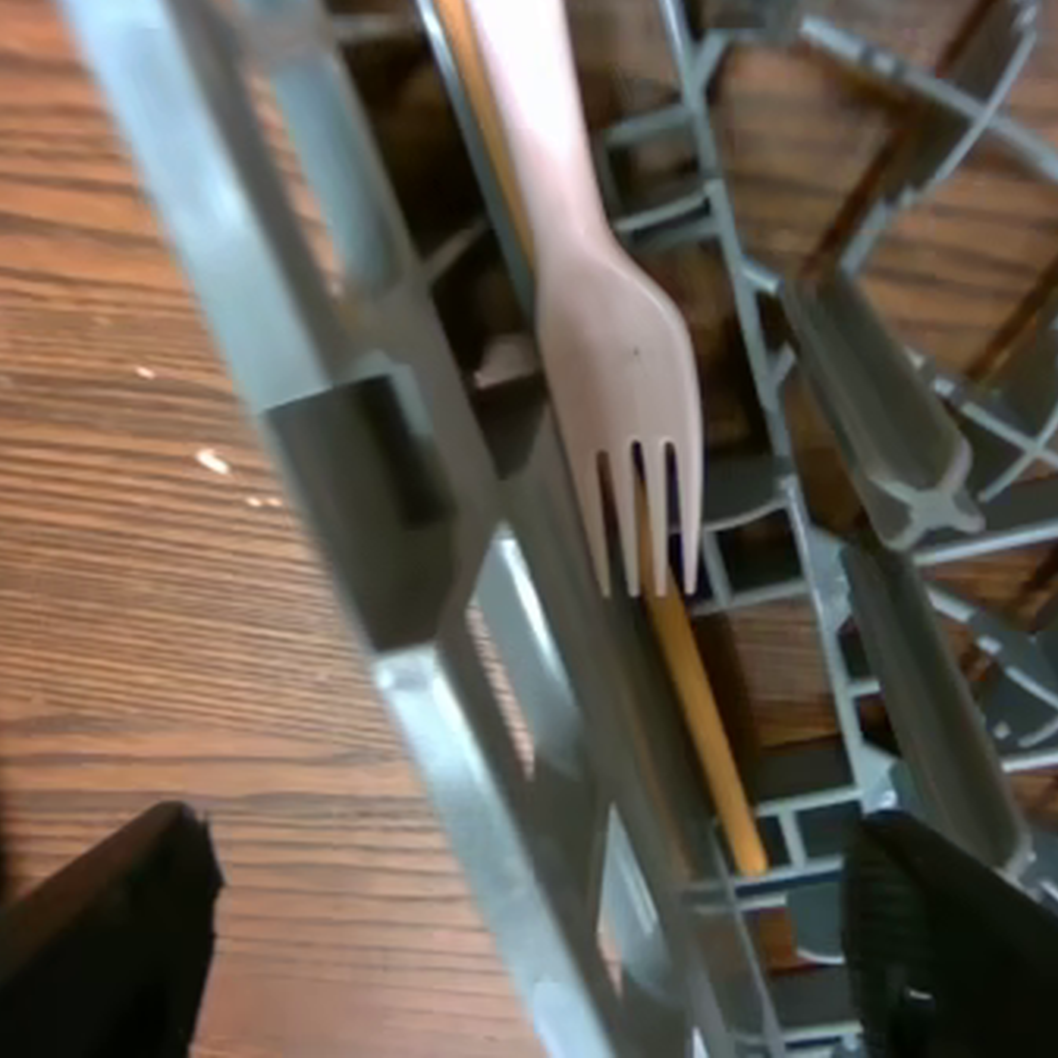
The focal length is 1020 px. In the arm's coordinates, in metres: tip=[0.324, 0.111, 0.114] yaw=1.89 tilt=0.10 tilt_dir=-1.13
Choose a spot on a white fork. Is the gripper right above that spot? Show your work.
White fork: at (607, 318)
Where the gripper would land: (574, 490)
Gap right in the picture ≈ 0.004 m
Gap up in the picture ≈ 0.028 m
Picture right, in the arm's axes = (cos(yaw), sin(yaw)) = (cos(1.89), sin(1.89)) = (-0.314, 0.949)
Picture up, in the arm's axes = (-sin(yaw), cos(yaw)) = (-0.949, -0.314)
Move = gap right × picture right + gap up × picture up = 0.004 × (-0.314, 0.949) + 0.028 × (-0.949, -0.314) = (-0.028, -0.005) m
Target = tip + move = (0.324, 0.111) + (-0.028, -0.005) = (0.296, 0.106) m
Distance to move = √((-0.028)² + (-0.005)²) = 0.028 m
Lined up (within 0.02 m)? 0.028 ≥ 0.02, so no
